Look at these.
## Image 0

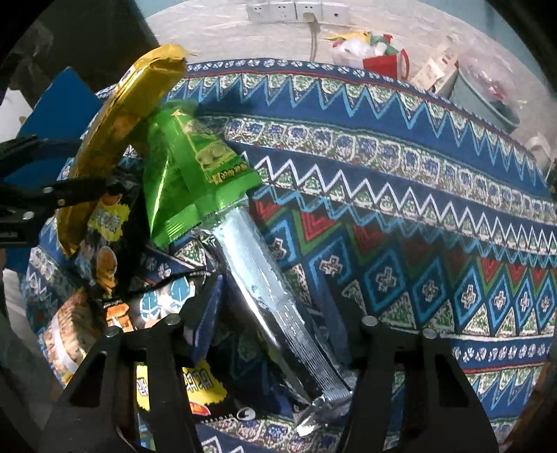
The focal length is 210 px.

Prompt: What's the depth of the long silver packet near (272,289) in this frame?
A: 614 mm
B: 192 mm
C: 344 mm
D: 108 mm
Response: D

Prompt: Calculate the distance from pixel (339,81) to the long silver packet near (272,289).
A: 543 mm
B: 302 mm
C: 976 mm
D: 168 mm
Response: D

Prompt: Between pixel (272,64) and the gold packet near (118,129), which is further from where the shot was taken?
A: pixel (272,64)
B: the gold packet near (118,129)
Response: A

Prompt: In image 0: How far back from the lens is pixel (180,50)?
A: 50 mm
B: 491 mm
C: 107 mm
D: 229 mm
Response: C

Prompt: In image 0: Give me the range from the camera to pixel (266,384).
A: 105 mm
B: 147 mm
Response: A

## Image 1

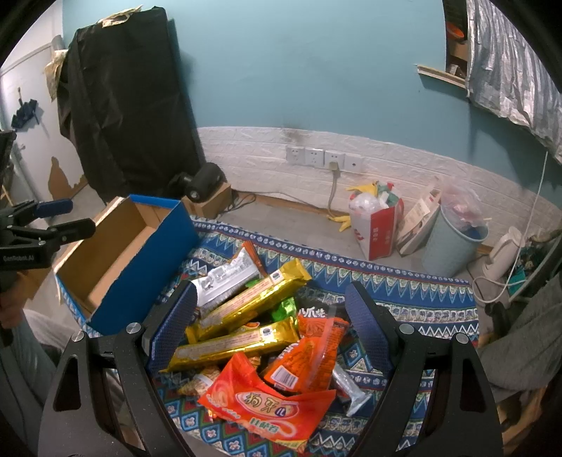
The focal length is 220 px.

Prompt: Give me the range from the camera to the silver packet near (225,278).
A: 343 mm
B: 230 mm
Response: A

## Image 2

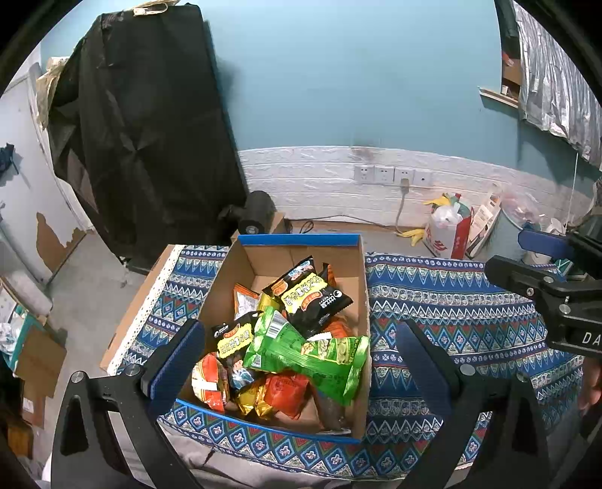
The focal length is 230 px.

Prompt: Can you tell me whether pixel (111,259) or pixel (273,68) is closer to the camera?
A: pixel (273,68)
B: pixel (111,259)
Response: A

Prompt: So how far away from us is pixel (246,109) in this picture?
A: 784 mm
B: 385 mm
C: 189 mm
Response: A

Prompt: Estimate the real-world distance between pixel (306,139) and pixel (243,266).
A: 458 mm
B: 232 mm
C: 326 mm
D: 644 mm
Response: D

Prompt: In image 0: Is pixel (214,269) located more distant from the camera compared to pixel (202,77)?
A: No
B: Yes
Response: A

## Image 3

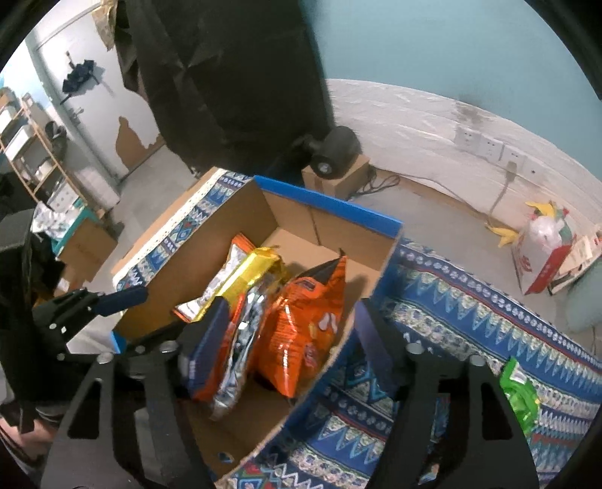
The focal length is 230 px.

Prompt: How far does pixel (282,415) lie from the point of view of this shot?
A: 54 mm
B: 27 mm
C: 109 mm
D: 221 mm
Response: D

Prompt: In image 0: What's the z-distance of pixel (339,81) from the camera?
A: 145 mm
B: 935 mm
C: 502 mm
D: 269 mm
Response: A

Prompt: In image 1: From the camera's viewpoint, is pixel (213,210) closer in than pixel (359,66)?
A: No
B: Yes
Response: A

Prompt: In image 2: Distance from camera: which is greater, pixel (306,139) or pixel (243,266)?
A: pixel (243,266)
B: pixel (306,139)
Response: B

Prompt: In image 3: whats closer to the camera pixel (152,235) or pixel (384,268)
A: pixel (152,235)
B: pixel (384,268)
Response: B

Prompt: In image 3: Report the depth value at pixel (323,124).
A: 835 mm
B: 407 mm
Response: A

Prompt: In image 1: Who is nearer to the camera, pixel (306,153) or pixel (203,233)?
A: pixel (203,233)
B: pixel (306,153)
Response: A

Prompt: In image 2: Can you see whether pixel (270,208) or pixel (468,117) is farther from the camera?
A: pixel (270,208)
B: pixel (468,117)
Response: A

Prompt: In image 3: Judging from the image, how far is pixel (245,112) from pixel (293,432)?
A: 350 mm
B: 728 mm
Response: B

